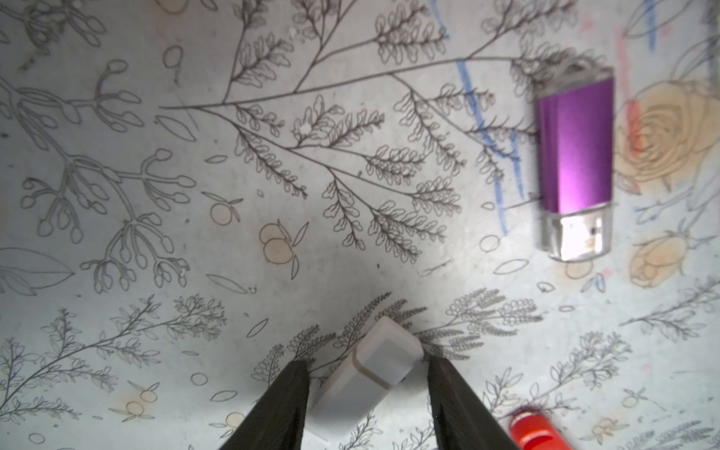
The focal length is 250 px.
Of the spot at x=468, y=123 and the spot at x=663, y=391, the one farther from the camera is the spot at x=663, y=391.
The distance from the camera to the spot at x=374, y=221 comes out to 7.7 centimetres.
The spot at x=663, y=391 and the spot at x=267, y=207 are 16.0 centimetres apart.
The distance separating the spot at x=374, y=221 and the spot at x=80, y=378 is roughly 11.9 centimetres.
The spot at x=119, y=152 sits 7.0 centimetres from the camera.
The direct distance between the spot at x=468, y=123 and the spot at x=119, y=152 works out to 9.7 centimetres.
